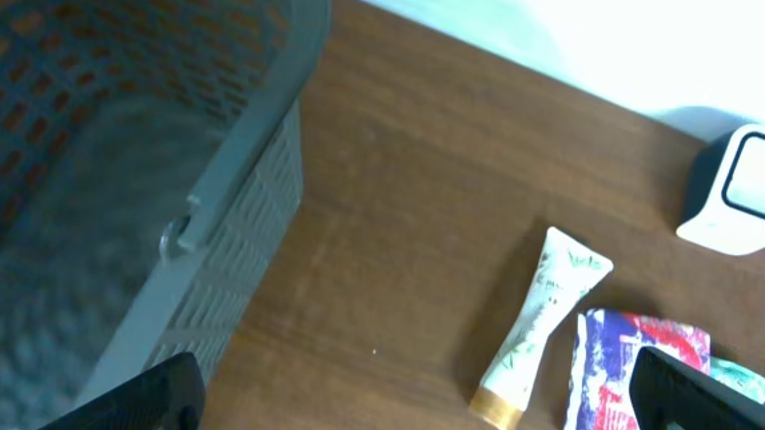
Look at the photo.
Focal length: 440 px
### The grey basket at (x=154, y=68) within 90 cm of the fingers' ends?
yes

